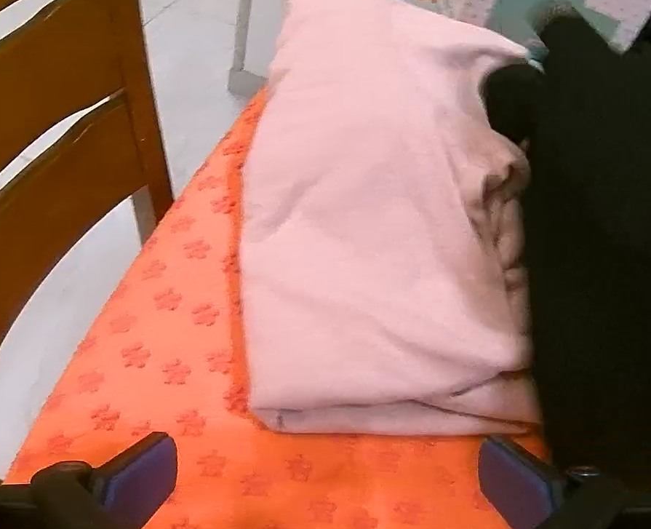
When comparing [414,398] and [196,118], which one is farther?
[196,118]

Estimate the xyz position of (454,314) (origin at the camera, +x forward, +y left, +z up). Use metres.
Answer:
(0.215, -0.052, -0.020)

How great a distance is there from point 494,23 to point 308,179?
254mm

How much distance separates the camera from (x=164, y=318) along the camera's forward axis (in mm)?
222

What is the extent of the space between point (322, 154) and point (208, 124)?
124.5 centimetres

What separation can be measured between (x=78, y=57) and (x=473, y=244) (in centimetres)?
33.4

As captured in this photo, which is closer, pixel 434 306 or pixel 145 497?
pixel 145 497

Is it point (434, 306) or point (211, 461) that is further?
point (434, 306)

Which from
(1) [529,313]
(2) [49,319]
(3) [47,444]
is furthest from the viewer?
(2) [49,319]

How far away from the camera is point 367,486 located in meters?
0.198

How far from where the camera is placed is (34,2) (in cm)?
33.8

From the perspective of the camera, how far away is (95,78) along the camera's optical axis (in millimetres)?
401

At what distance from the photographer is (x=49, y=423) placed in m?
0.188

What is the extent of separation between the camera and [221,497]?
0.608 ft

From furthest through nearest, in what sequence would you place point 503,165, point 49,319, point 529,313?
point 49,319 > point 503,165 > point 529,313

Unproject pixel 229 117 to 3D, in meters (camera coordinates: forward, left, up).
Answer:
(1.427, 0.259, 0.400)

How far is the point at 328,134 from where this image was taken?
0.815ft

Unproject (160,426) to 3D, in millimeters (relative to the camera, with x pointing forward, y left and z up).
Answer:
(196, 64, -61)

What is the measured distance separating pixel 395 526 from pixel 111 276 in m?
1.046

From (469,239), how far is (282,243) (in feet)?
0.264

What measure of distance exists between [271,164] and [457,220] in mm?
87

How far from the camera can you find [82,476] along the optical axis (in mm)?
93

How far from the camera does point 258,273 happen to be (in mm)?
224
